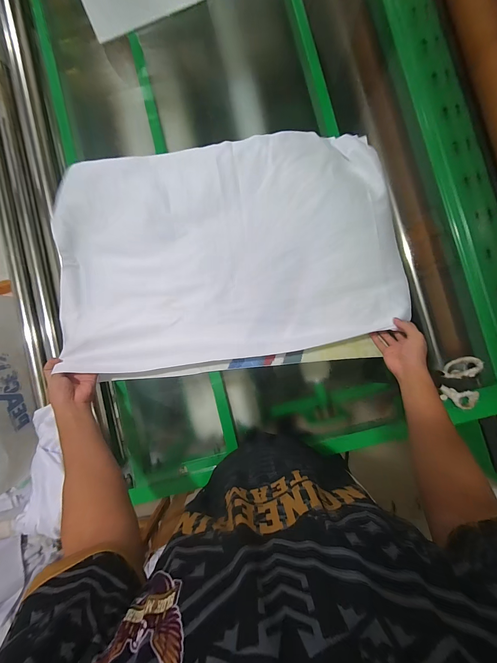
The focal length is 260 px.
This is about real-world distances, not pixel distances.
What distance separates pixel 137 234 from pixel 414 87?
83.9 cm

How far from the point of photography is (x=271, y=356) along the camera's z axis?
67.5cm

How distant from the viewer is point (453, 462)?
422mm

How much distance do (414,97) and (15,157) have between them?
1.199 m

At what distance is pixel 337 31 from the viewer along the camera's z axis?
87.2 cm

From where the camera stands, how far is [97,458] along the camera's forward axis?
1.512 ft

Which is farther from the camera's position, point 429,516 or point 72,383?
point 72,383

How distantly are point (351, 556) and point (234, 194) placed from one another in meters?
0.708

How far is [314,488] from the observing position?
0.300 metres

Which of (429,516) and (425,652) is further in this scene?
(429,516)

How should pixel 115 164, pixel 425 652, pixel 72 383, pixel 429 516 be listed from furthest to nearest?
pixel 115 164 → pixel 72 383 → pixel 429 516 → pixel 425 652

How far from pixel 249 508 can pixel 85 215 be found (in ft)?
2.457

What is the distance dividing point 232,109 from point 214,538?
4.530 ft

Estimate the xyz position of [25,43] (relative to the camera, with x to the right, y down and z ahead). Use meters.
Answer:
(-0.632, -0.817, 0.729)

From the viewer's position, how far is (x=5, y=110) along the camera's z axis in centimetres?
81.2

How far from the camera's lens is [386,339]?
647 millimetres

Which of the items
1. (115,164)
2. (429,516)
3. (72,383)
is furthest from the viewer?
(115,164)

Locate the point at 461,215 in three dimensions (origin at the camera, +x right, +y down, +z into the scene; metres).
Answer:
(0.562, -0.305, 0.678)

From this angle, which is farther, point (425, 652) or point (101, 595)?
point (101, 595)

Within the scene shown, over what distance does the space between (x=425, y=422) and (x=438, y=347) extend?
19.60 inches

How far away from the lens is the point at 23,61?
28.44 inches

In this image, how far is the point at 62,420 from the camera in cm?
51.3

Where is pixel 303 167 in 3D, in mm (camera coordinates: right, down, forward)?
(136, -410, 640)
